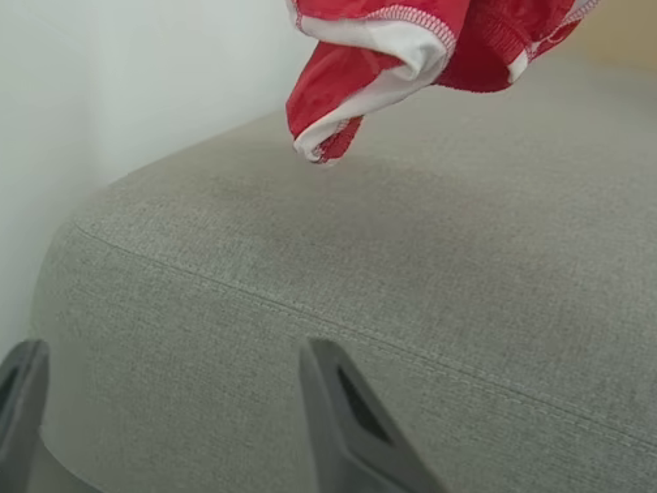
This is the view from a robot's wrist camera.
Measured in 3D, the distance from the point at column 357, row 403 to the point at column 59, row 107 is 58.0 centimeters.
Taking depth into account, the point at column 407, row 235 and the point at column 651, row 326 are 15.0 centimeters apart.
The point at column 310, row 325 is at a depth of 39.9 centimeters.
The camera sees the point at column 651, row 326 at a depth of 40.8 centimeters.
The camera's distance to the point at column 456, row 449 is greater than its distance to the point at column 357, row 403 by 25.7 centimeters.
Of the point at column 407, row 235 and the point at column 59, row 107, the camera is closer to the point at column 407, row 235.
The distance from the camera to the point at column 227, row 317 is 40.9 centimeters.
